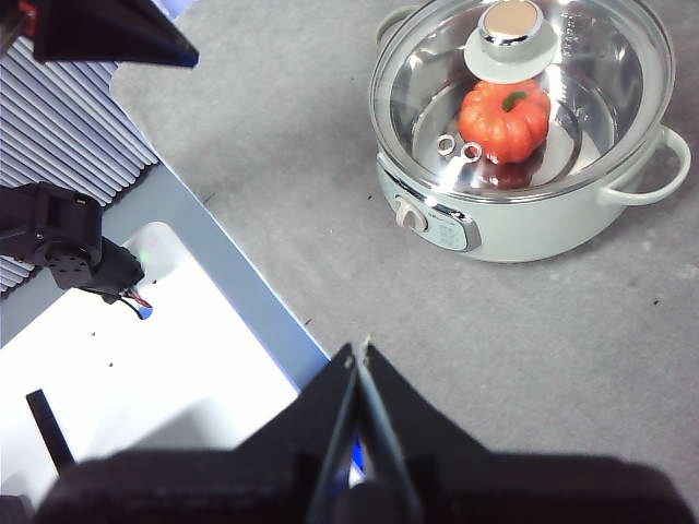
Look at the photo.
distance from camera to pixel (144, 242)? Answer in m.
0.623 m
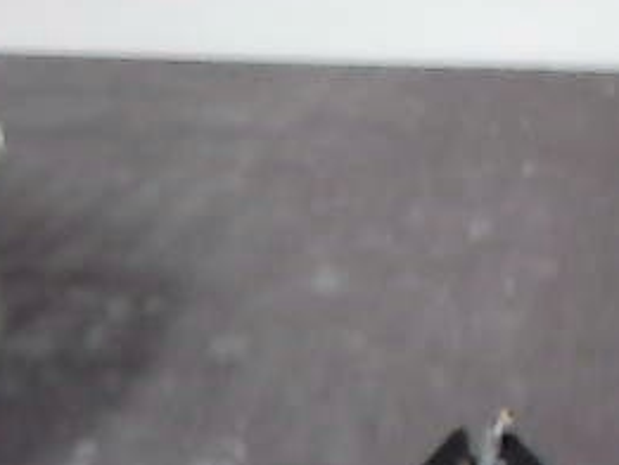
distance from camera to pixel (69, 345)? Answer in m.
0.469 m
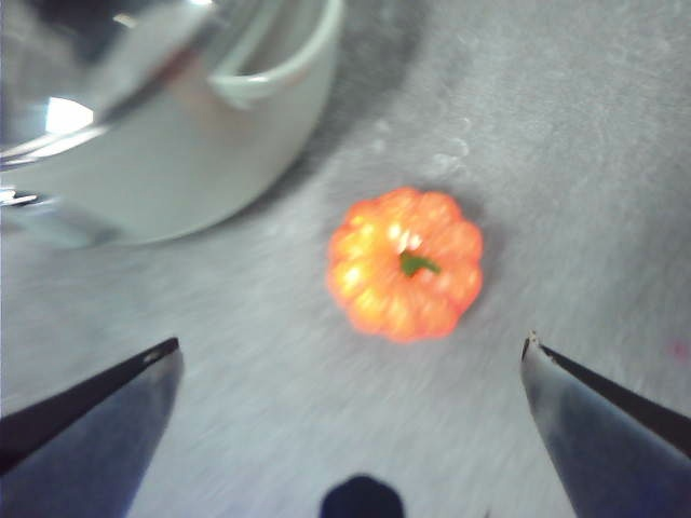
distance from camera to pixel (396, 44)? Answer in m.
0.326 m
